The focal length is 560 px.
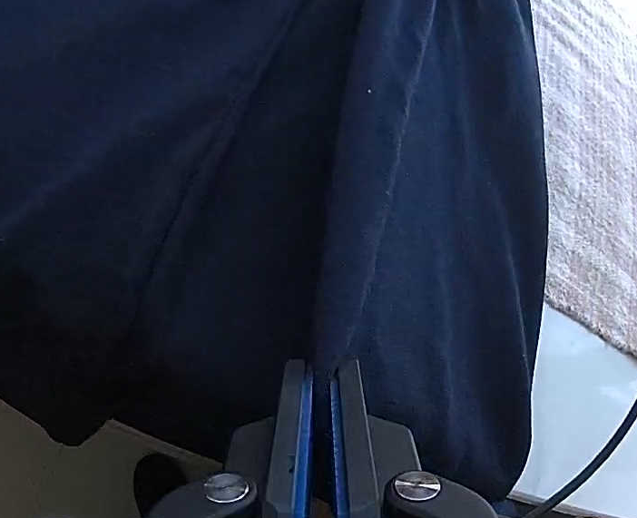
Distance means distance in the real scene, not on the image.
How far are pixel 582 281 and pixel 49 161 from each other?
0.703ft

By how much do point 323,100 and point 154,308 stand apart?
8.0 cm

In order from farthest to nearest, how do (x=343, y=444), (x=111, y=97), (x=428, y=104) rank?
(x=428, y=104)
(x=111, y=97)
(x=343, y=444)

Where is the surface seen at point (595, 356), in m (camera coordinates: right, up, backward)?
(0.122, -0.045, -0.223)

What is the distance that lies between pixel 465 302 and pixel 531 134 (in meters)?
0.078

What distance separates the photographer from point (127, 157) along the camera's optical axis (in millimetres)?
126

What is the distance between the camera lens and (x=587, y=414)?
0.690 feet

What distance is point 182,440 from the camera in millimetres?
144

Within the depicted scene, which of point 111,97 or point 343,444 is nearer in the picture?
point 343,444

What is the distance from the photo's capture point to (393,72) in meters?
0.159

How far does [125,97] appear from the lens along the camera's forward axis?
5.09 inches

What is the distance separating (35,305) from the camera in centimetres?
11.8

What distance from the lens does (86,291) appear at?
0.120 m

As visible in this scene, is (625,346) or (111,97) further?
(625,346)

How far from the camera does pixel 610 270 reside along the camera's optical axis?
0.243 meters

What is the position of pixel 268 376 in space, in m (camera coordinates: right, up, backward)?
(-0.013, -0.030, -0.140)

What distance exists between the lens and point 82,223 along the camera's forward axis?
119 mm

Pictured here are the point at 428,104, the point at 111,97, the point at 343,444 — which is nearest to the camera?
the point at 343,444

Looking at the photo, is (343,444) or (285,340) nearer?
(343,444)

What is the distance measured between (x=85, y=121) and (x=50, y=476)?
870 mm

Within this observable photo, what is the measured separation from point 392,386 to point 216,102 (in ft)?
0.287

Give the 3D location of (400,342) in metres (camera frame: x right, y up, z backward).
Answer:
(0.022, -0.023, -0.149)

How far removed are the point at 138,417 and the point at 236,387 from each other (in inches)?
1.18
